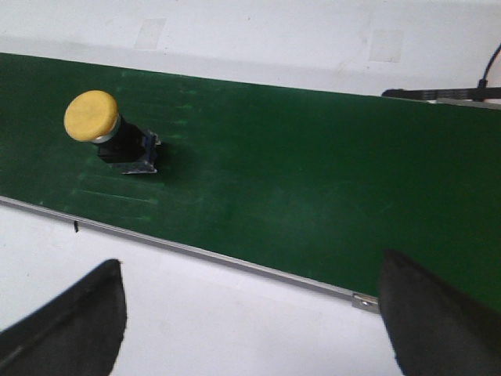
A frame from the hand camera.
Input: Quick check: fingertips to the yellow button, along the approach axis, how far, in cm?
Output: Around 15.1 centimetres
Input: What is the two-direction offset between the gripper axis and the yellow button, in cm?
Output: Left 10.6 centimetres, then up 2.2 centimetres
